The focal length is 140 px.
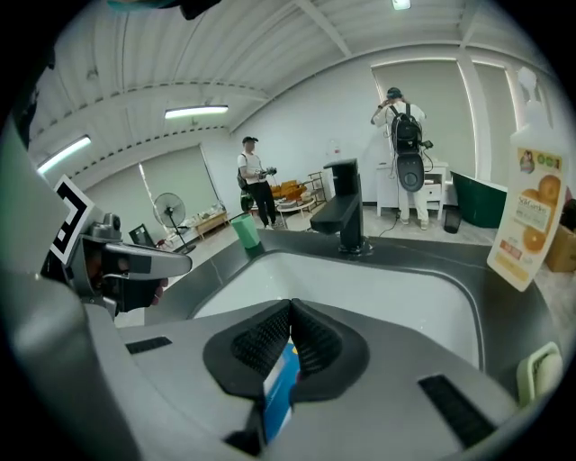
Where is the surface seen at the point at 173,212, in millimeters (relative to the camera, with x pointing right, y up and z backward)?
(-2745, 467, -2546)

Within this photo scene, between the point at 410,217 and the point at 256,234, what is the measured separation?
235.4 centimetres

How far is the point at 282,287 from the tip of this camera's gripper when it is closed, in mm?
279

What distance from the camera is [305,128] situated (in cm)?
248.7

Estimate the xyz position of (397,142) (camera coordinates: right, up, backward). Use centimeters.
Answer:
(121.4, 103.5, -117.2)

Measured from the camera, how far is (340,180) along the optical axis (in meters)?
0.22

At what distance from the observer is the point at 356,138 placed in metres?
2.06

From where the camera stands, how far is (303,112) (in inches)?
91.13

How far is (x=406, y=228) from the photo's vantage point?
5.073ft

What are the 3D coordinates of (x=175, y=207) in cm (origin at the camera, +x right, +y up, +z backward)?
(-270.5, 57.2, -255.7)

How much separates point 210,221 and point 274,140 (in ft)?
9.15

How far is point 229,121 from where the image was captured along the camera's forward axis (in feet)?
10.33

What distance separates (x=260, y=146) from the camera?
3346mm

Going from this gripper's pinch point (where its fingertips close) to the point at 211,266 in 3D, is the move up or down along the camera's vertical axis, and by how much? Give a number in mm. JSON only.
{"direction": "down", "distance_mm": 52}

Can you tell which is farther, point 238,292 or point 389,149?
point 389,149

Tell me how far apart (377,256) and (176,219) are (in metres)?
3.75

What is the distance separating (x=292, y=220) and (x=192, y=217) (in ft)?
10.08

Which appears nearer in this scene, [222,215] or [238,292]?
[238,292]

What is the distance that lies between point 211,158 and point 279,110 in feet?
7.80

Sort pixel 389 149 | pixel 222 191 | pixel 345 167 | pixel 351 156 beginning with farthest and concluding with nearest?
pixel 222 191
pixel 351 156
pixel 389 149
pixel 345 167

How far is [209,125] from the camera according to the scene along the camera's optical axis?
2.93m

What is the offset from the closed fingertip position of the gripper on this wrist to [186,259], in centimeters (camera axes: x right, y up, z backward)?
(-14.2, 1.4, -5.7)

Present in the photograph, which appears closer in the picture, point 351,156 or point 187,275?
point 187,275

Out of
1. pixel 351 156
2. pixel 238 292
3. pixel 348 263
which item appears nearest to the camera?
pixel 348 263

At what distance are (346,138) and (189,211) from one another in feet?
14.05

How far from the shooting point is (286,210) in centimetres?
202.1

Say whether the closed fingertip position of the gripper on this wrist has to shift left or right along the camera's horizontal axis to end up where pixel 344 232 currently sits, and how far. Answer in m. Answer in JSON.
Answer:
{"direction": "right", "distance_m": 0.113}
